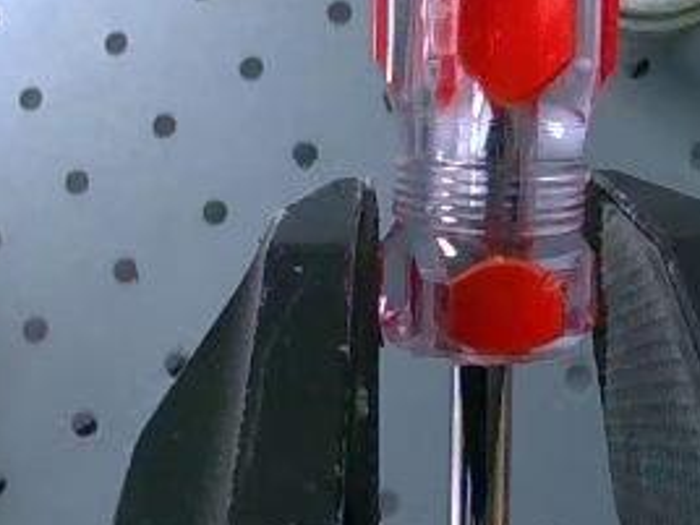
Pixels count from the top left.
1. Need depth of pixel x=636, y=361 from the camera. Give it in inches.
Approx. 3.3 in
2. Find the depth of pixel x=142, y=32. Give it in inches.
Approx. 9.9 in
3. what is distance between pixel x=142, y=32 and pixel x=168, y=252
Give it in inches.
Approx. 2.2 in
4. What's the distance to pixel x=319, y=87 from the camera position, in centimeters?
Approx. 24.4 cm
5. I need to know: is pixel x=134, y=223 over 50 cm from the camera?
No
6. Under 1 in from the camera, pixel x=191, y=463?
No
